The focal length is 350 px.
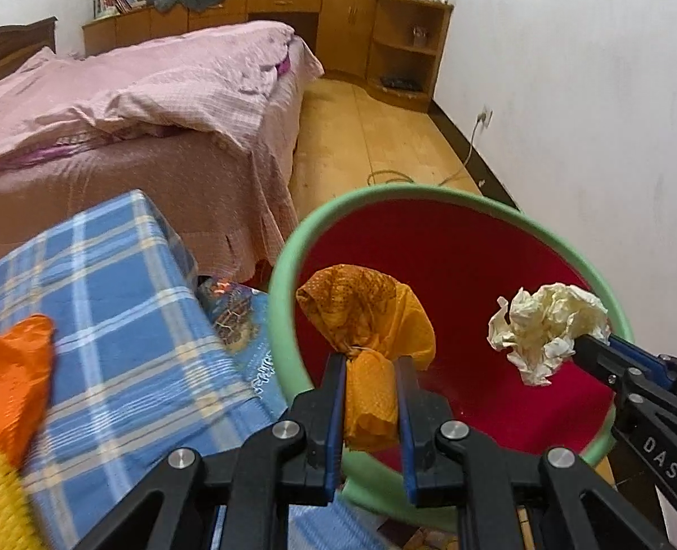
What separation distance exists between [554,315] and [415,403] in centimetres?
11.8

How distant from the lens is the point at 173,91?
0.575 meters

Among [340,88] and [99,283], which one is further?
[340,88]

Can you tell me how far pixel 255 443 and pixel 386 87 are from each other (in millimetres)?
2555

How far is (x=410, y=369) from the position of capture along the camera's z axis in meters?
0.104

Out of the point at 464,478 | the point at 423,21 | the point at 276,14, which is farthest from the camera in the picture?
the point at 276,14

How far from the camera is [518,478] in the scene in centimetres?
5.9

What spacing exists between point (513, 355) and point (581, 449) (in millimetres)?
73

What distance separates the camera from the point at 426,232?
28.6cm

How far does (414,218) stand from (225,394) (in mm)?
196

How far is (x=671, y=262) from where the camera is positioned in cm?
49.6

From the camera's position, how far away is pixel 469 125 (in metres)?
1.545

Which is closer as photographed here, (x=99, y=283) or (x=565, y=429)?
(x=565, y=429)

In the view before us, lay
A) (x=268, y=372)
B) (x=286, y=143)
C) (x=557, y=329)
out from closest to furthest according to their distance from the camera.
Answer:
(x=557, y=329)
(x=268, y=372)
(x=286, y=143)

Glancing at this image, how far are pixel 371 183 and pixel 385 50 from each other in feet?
4.817

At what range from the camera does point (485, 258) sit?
29.5 centimetres

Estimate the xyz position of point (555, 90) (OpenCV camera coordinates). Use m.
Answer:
(0.701, -0.621, 0.864)

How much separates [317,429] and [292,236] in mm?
149

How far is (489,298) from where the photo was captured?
31.4 cm

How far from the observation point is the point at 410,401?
0.284 ft

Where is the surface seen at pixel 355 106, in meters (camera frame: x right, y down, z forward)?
(0.091, -1.121, 2.117)

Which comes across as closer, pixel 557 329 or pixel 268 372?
pixel 557 329

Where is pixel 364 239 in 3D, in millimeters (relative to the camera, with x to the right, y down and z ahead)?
(20, -27, 262)
